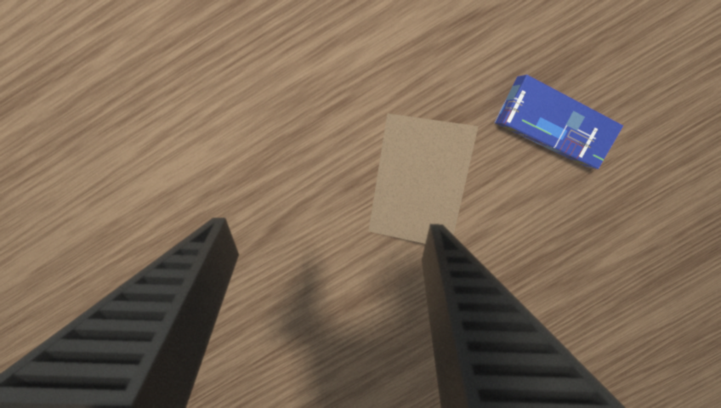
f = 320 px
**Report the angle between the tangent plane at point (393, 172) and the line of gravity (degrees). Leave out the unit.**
70

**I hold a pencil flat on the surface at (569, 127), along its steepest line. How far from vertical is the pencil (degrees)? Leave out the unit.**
90

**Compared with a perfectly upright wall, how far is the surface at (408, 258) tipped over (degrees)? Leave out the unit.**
90

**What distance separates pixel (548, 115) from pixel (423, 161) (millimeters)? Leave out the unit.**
87

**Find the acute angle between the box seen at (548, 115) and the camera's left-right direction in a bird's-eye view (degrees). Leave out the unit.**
23

